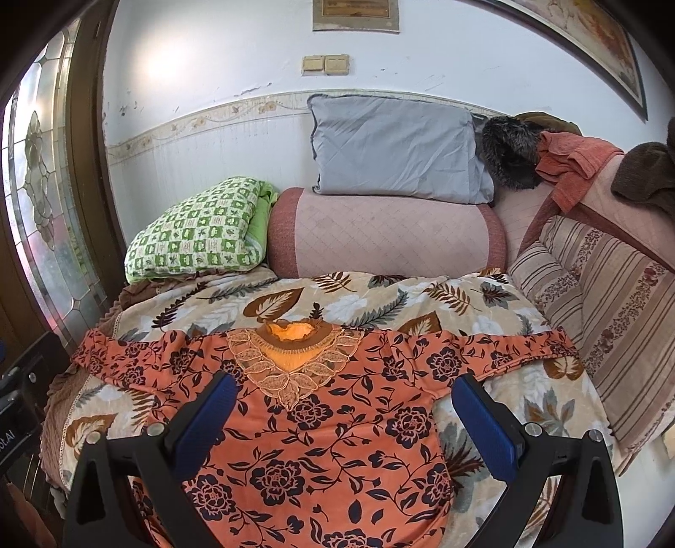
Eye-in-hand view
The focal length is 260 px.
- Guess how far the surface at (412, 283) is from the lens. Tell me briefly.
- That's 724 mm.
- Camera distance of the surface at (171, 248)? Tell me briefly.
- That's 651 mm.
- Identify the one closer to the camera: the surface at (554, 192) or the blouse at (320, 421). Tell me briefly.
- That would be the blouse at (320, 421).
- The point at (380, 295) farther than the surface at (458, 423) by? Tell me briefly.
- It's 318 mm deeper.
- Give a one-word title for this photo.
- Laundry
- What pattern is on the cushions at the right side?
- They have stripes, with bands of a dark reddish floral design.
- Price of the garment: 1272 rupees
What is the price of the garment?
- 1272 rupees
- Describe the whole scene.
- A long-sleeved orange garment with dark flowers is spread out on a leaf-patterned cloth, with two gripper jaws reaching in from the bottom. Behind it are a grey pillow, a pink padded backrest and a folded green and white item against a pale wall. Striped cushions and some crumpled cloths are on the right, and a decorative glass panel is on the left.
